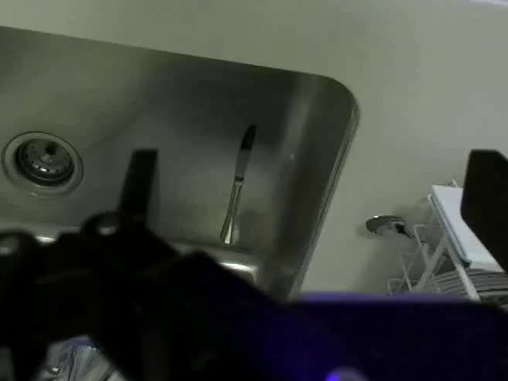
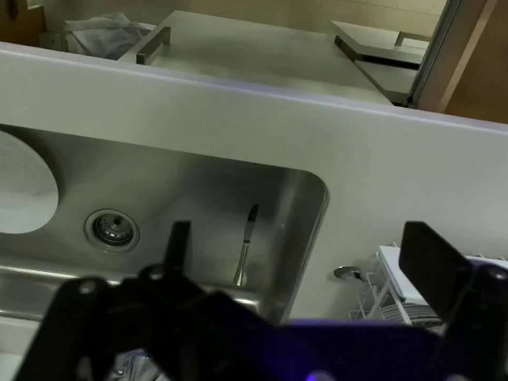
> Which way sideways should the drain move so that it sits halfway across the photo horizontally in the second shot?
right
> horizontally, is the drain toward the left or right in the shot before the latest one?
left
